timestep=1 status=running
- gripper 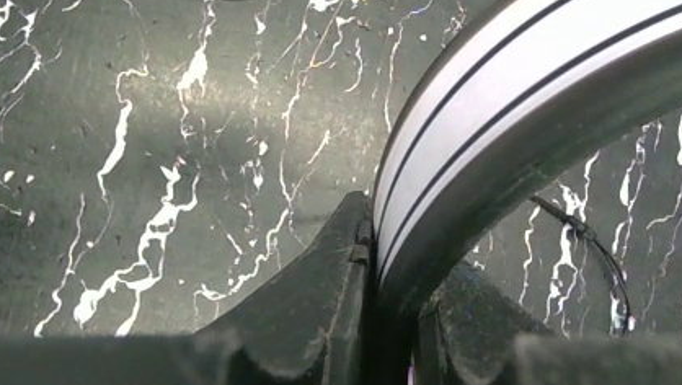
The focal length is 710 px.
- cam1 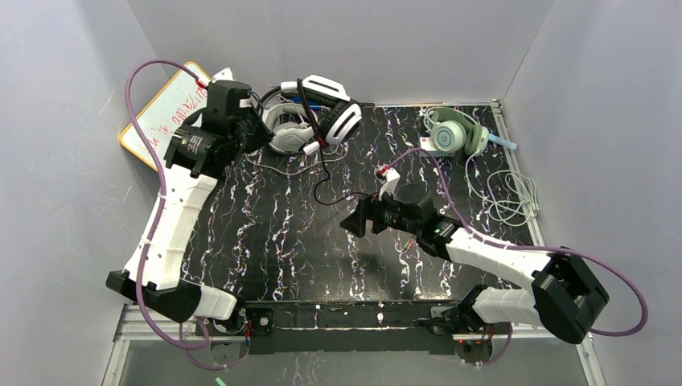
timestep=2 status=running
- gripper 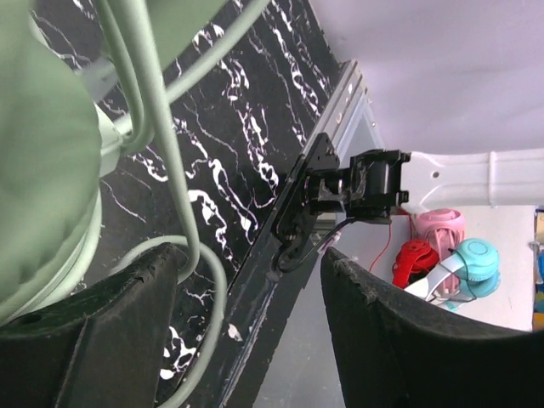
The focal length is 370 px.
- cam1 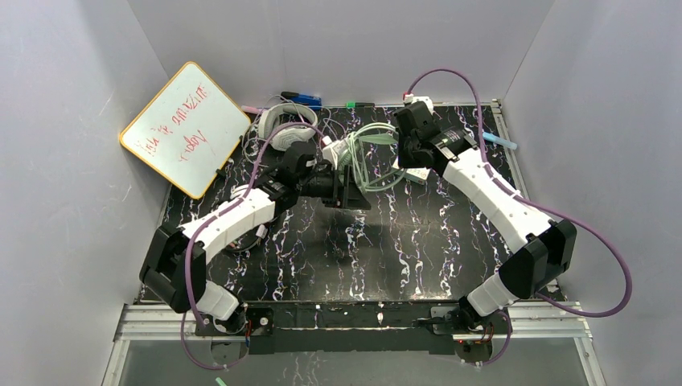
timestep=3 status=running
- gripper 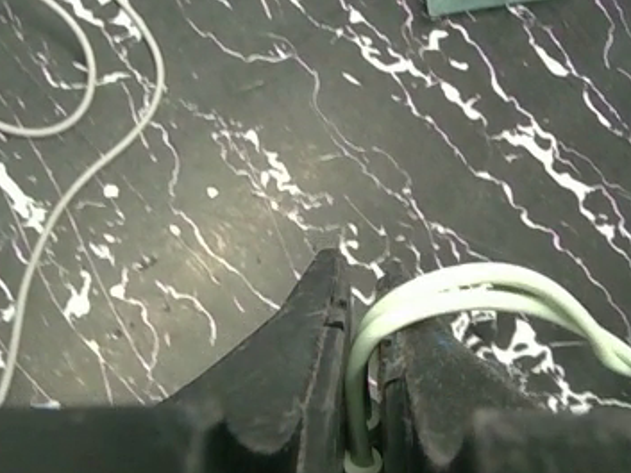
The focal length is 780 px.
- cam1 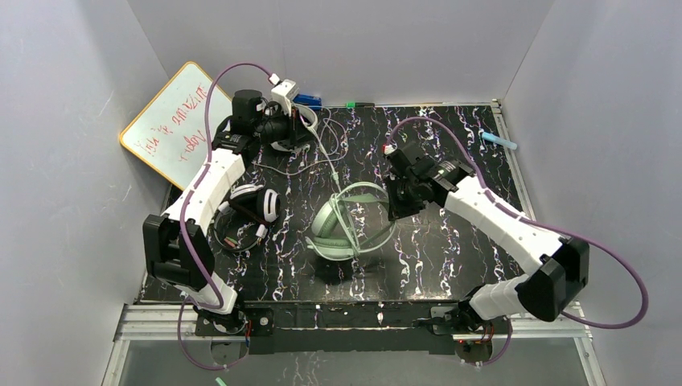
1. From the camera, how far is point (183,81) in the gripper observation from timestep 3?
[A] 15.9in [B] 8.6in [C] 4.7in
[A] 15.9in
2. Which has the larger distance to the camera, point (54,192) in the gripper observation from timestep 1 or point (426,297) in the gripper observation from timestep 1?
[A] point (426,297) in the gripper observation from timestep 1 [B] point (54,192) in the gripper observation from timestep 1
[B] point (54,192) in the gripper observation from timestep 1
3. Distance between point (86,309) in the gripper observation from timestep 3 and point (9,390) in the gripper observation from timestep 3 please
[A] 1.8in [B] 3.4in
[A] 1.8in
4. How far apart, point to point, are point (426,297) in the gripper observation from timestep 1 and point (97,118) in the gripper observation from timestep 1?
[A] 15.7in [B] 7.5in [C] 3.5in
[A] 15.7in
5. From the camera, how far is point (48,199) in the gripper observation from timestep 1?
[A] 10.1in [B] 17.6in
[B] 17.6in
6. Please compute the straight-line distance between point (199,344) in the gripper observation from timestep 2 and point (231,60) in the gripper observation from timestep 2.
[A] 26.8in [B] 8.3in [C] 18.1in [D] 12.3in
[D] 12.3in
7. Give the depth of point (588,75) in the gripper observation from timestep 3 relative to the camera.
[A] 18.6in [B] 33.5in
[A] 18.6in
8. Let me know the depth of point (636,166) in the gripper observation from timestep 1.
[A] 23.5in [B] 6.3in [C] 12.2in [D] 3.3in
[A] 23.5in
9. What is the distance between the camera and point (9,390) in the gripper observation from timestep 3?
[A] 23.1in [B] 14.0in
[B] 14.0in
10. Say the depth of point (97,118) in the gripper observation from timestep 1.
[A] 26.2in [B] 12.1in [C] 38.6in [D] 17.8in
[D] 17.8in
